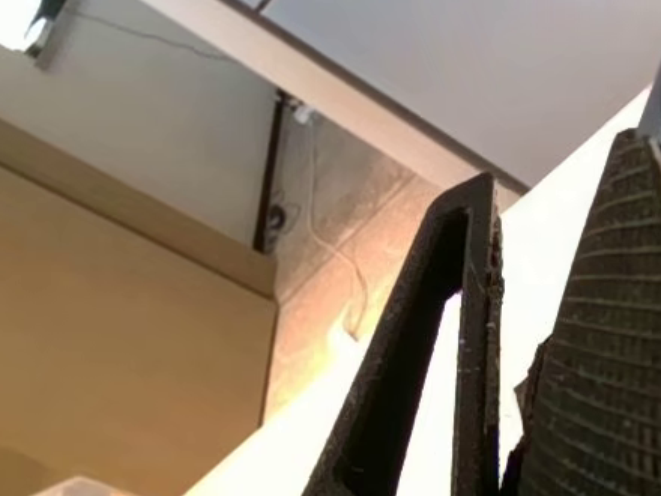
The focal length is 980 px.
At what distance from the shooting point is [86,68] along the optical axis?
3.93 metres

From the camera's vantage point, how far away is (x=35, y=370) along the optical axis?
110.32 inches

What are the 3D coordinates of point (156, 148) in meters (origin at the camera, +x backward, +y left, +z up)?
(-3.908, 0.639, 0.379)

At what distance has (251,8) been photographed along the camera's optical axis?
1762mm

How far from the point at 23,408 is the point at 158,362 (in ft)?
1.43

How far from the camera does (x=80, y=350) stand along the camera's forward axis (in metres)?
2.92

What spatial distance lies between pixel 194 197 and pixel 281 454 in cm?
318.8

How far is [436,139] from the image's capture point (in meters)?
1.98

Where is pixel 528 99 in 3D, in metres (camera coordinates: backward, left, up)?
(-1.893, -0.392, 0.292)

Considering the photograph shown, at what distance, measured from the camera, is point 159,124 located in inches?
157.52

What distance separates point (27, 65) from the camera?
375.3 centimetres

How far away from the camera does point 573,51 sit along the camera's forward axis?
71.29 inches

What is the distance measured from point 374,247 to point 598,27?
129.4cm

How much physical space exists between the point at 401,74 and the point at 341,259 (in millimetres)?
1321

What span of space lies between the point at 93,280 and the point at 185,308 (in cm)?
29.2

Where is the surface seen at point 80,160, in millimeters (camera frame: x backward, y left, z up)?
(-3414, 801, 287)

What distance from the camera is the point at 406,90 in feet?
6.20

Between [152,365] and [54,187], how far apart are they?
65.6 centimetres
